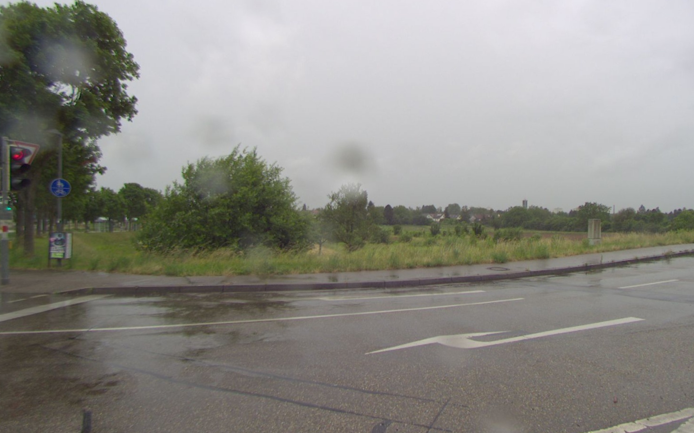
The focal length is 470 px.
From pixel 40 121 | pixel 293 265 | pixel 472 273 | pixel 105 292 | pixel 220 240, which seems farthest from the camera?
pixel 220 240

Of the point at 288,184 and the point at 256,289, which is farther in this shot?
the point at 288,184

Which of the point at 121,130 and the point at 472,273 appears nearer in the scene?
the point at 472,273

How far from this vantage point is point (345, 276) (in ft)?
43.5

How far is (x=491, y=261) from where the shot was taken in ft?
51.8

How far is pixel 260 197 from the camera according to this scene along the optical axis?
22.8 meters

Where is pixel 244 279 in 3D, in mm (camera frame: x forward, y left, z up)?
(12244, 2626, -1577)

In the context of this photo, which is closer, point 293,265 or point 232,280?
point 232,280

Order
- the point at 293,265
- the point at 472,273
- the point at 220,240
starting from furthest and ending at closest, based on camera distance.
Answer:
the point at 220,240
the point at 293,265
the point at 472,273

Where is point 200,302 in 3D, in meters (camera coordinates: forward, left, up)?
(9.57, 2.93, -1.65)

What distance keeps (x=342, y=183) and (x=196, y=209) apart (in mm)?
27555

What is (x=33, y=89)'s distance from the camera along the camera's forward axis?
1671 centimetres

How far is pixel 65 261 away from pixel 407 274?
12.7 metres

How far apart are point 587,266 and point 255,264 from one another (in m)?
10.9

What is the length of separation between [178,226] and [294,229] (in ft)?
19.4

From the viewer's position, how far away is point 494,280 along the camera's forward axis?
42.7ft

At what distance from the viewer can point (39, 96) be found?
1595 centimetres

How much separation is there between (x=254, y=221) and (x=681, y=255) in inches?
758

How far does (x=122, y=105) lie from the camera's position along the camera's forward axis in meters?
20.2

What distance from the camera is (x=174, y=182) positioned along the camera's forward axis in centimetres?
2570

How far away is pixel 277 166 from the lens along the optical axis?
2429 cm

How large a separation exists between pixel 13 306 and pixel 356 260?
8.42 metres

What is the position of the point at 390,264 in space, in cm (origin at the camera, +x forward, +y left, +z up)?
(1461, -136, -144)
